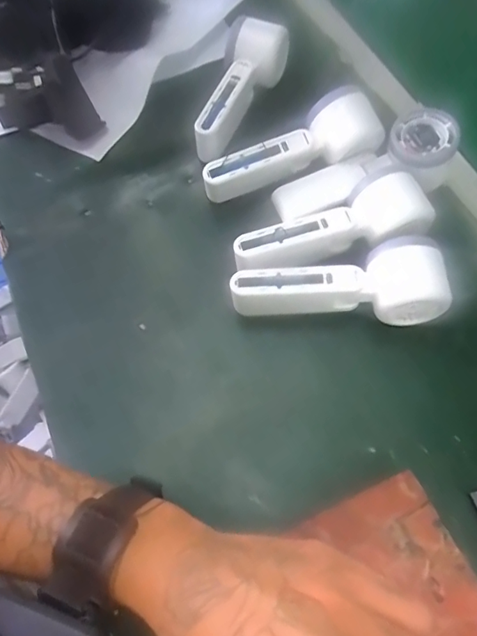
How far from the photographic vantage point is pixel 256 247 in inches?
15.41

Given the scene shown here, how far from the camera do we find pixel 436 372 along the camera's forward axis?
386 mm

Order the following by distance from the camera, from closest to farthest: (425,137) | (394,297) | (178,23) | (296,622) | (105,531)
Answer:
(296,622) < (105,531) < (394,297) < (425,137) < (178,23)

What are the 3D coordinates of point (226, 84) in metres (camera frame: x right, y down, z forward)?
(-0.011, -0.215, 0.450)

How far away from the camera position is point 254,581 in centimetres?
23.3

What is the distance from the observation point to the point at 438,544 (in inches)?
11.73

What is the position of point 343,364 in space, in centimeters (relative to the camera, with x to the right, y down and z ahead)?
(8.3, 3.7, 38.7)

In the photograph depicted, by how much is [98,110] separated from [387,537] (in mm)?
430

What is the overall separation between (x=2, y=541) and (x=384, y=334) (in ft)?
0.971

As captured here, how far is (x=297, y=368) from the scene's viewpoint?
1.278 ft

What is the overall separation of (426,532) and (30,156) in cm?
44.9

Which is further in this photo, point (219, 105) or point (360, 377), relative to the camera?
point (219, 105)

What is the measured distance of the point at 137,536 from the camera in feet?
0.840

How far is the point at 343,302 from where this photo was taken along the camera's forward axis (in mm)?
387

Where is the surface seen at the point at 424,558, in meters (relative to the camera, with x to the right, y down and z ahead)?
(0.112, 0.145, 0.294)

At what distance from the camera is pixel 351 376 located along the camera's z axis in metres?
0.383

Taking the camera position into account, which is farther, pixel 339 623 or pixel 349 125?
pixel 349 125

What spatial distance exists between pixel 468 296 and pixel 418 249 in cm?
7.4

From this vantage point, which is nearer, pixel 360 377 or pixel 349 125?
pixel 360 377

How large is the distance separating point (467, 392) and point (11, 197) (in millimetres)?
424

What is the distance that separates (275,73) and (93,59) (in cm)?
17.8

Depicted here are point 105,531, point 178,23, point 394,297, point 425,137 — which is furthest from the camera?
point 178,23

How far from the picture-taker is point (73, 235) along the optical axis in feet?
1.403
